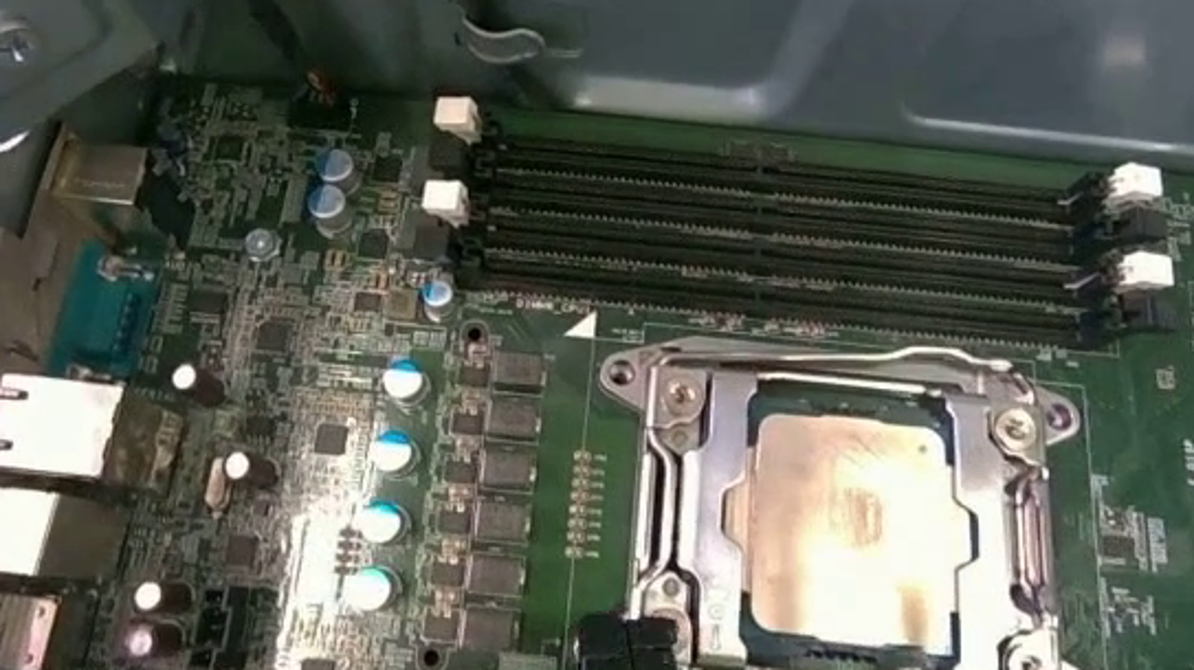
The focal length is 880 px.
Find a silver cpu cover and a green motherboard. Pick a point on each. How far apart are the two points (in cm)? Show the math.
Silver cpu cover: at (845, 504), depth: about 17.2 cm
Green motherboard: at (1168, 475), depth: about 18.3 cm
Gap in the image plane: about 7.3 cm
Depth gap = 18.3 - 17.2 = 1.1 cm
Total distance = sqrt(gap in the image plane^2 + depth gap^2) = sqrt(7.3^2 + 1.1^2) = 7.4 cm
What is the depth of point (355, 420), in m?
0.182
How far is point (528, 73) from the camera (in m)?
0.199
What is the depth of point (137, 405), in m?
0.160
